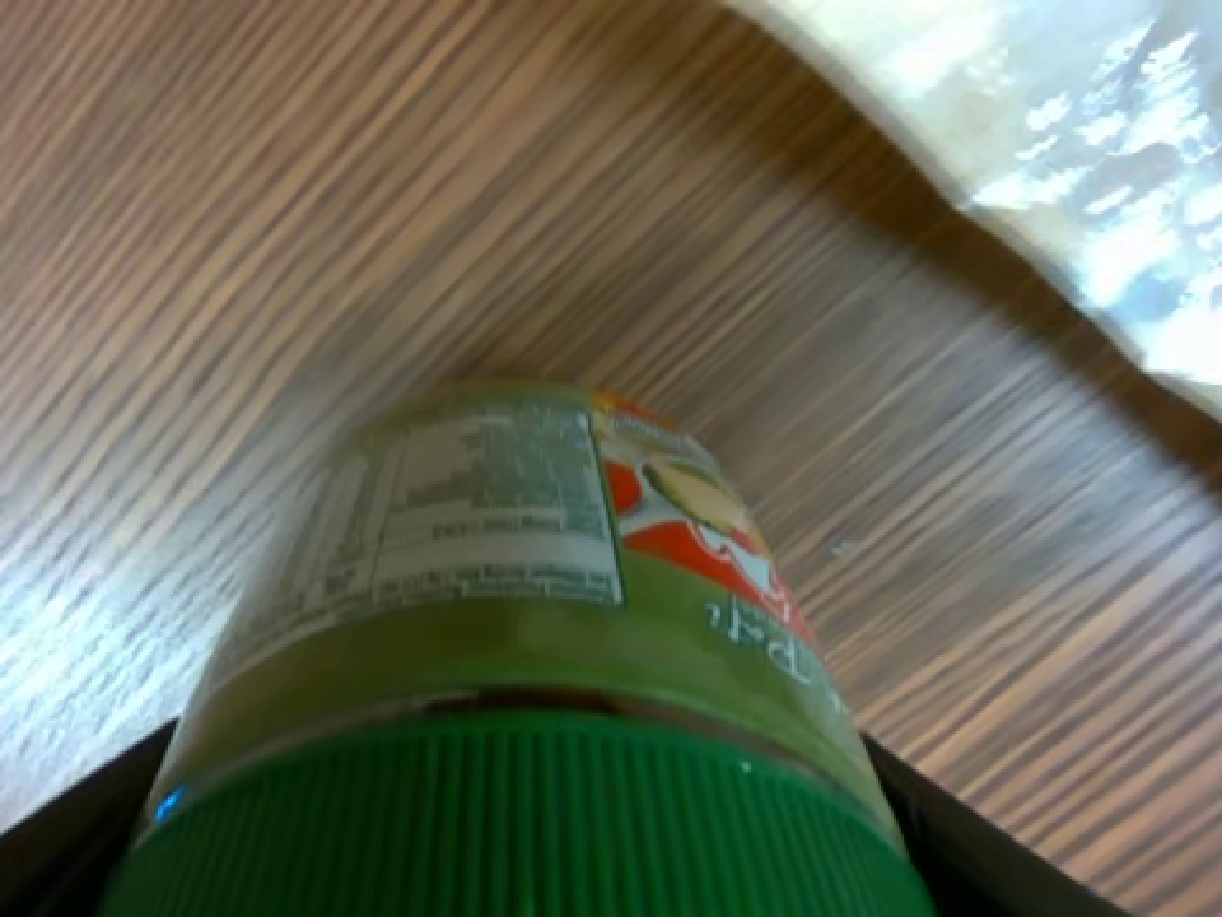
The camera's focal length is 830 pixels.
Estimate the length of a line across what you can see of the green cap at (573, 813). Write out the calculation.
Real size: about 5.1 cm
Opposite edges: (174, 813), (859, 813)
Size in the image = 859 - 174 = 685 px
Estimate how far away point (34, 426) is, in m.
0.14
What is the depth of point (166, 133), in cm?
12.9
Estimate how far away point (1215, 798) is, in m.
0.14
